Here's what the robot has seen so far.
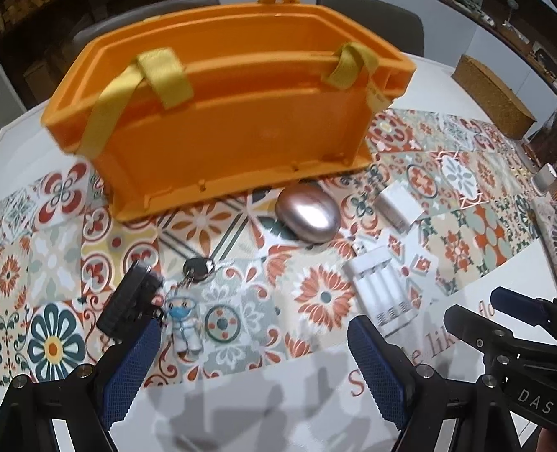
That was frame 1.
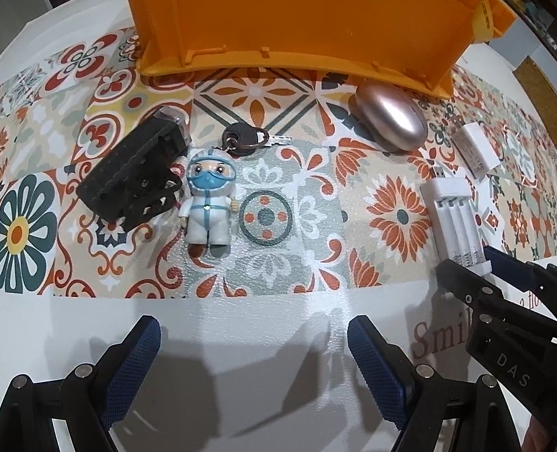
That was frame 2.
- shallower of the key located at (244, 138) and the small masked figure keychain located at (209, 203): the small masked figure keychain
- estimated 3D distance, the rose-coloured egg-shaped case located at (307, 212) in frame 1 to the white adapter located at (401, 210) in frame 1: 10.4cm
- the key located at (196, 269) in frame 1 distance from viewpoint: 20.9cm
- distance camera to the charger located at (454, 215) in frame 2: 15.9cm
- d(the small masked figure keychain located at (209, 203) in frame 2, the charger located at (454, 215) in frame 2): 16.8cm
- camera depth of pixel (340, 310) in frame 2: 13.6cm
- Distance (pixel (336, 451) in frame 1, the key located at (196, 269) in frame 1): 20.6cm
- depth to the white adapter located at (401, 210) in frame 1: 24.4cm
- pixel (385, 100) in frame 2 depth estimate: 15.5cm
